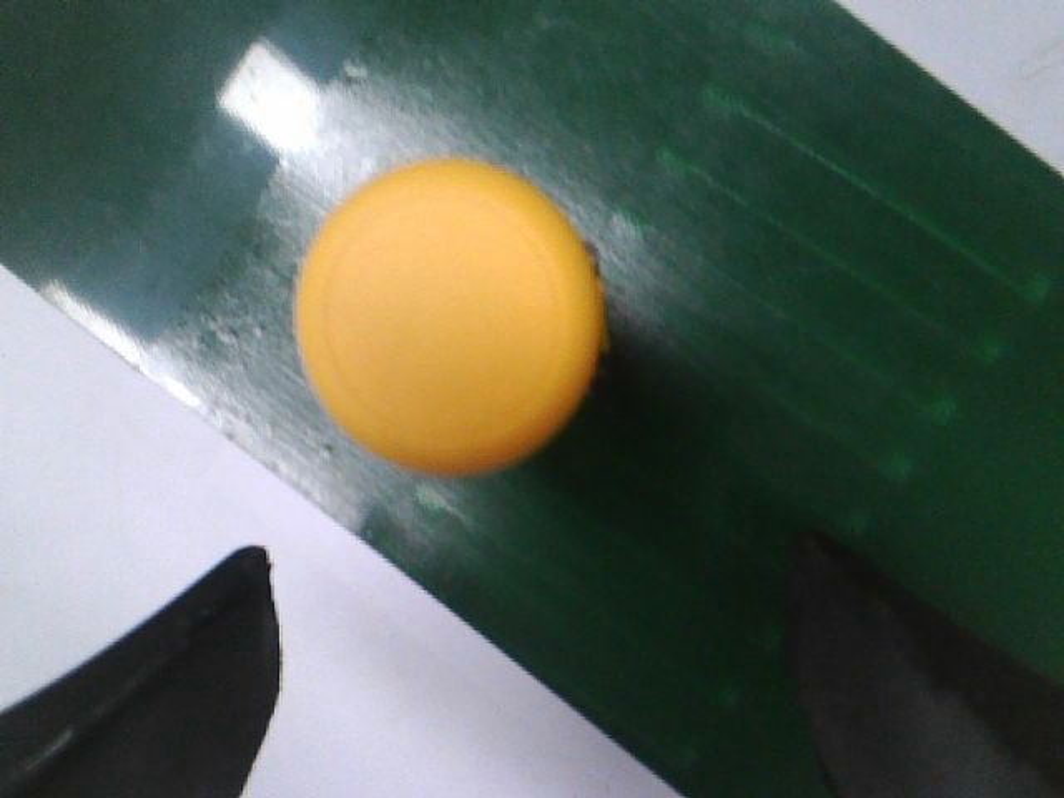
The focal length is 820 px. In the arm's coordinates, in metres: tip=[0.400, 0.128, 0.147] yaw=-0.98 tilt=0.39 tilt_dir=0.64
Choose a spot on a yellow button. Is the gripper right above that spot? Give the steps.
Yellow button: at (453, 311)
Where the gripper would land: (551, 538)
Error right in the picture ≈ -0.009 m
Error up in the picture ≈ 0.039 m
Picture right, in the arm's axes = (cos(yaw), sin(yaw)) = (cos(-0.98), sin(-0.98)) = (0.557, -0.830)
Picture up, in the arm's axes = (-sin(yaw), cos(yaw)) = (0.830, 0.557)
Move = error right * picture right + error up * picture up = -0.009 * (0.557, -0.830) + 0.039 * (0.830, 0.557) = (0.027, 0.029) m
New position = tip + move = (0.400, 0.128) + (0.027, 0.029) = (0.427, 0.157) m
Length of the move = sqrt(0.027^2 + 0.029^2) = 0.040 m
Lined up (within 0.02 m)? 0.040 >= 0.02, so no
